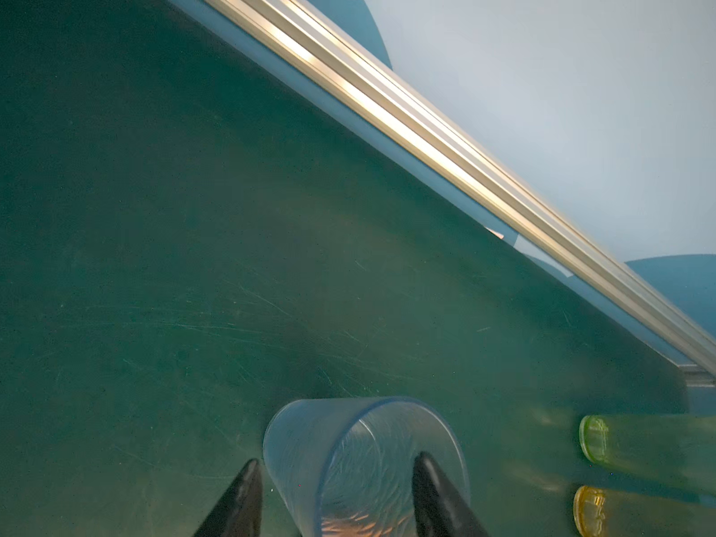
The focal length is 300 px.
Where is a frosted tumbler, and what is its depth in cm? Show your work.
Position in the image: (664, 453)
Edge pixels: (667, 484), (684, 415)
Apparent size = sqrt((684 - 667)^2 + (484 - 415)^2) = 71 px
Physical size ≈ 7.5 cm
Depth = focal length * physical size / apparent size = 300 * 7.5 / 71 = 31.7 cm
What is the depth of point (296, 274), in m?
0.281
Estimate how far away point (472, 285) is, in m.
0.383
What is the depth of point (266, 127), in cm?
29.9
